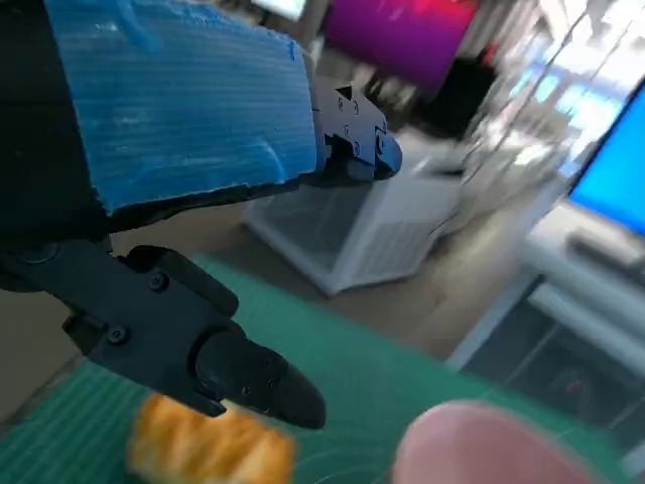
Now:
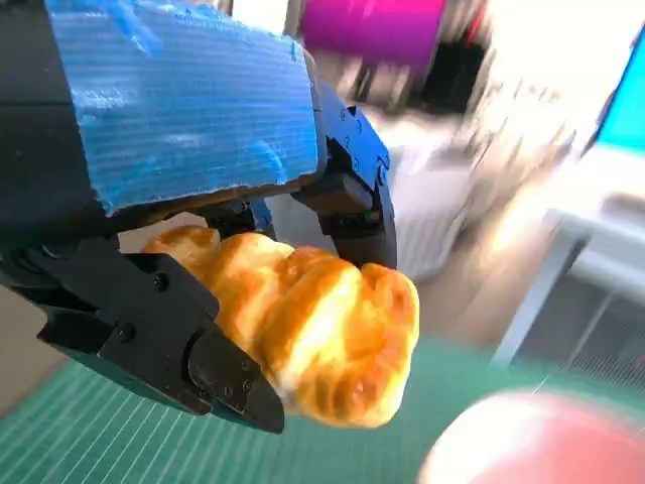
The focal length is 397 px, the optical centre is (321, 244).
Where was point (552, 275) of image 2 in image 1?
[513, 299]
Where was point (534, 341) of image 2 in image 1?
[486, 353]
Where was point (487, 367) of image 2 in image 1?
[445, 375]
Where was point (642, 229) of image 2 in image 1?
[595, 273]
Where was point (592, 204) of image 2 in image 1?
[558, 240]
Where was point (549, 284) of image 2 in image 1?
[508, 306]
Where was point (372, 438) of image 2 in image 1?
[349, 418]
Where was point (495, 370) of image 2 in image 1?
[451, 379]
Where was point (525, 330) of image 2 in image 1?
[480, 343]
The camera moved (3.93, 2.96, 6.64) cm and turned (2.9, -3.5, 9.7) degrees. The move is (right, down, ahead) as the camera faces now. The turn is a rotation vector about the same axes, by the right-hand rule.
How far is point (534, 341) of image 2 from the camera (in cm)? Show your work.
Match in image 1: (486, 353)
Lens distortion: small
Corrected for the turn = (486, 353) rotated by (-2.9, 3.5, -9.7) degrees = (536, 345)
Shift in y = 345 - 341 = 4 px, too small to triangulate
Depth by eye ≈ 106.3 cm
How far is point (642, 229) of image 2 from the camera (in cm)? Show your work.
Match in image 1: (595, 273)
Lens distortion: small
Corrected for the turn = (595, 273) rotated by (-2.9, 3.5, -9.7) degrees = (636, 244)
Shift in y = 244 - 229 = 15 px
Pixels from centre = 244 - 244 = 0 px
Depth = (focal length · move down - pixels from centre · move ahead) / shift = (397 · 2.96 - 0 · 6.64) / 15 = (1175.12 - 0) / 15 = 1175.12 / 15 = 78.3 cm
